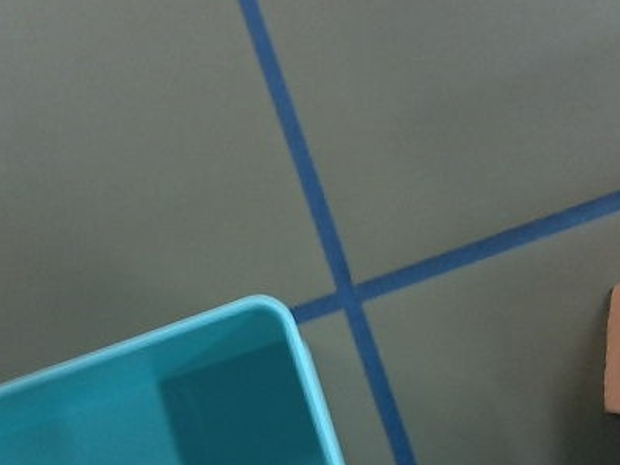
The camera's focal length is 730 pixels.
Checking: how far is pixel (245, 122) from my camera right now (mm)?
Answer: 402
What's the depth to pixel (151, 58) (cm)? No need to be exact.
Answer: 41
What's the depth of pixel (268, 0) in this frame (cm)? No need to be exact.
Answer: 41
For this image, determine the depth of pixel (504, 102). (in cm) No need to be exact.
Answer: 39
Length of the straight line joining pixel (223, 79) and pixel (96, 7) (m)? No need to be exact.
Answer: 0.09
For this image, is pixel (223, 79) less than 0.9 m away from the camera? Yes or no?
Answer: Yes.
